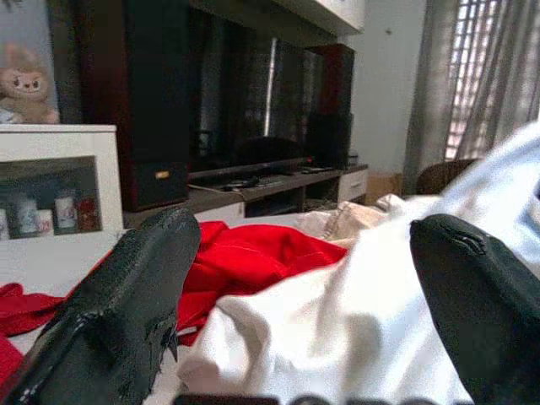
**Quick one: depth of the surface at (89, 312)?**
The surface at (89, 312) sits about 0.06 m away.

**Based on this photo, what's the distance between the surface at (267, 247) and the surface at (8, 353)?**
0.24 m

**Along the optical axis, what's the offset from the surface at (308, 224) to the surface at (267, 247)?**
Something like -0.20 m.

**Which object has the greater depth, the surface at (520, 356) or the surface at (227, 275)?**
Probably the surface at (227, 275).

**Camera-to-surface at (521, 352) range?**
It's roughly 0.06 m from the lens.

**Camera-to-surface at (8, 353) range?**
That's 0.28 m.

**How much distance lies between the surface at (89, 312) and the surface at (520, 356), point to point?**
I'd say 0.08 m.

